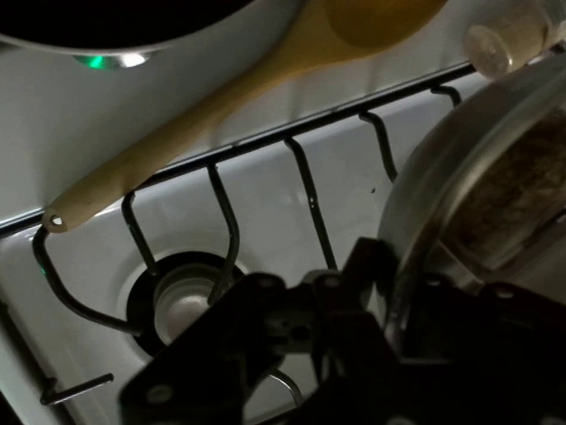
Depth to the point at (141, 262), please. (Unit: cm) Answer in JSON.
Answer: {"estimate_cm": 33.2}
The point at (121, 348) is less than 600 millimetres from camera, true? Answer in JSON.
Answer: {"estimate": true}
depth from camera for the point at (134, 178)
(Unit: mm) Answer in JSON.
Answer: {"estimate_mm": 279}
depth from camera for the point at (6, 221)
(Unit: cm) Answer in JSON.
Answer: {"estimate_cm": 28.4}
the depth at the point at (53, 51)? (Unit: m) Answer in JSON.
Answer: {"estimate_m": 0.190}
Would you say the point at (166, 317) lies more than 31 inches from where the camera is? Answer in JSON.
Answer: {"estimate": false}
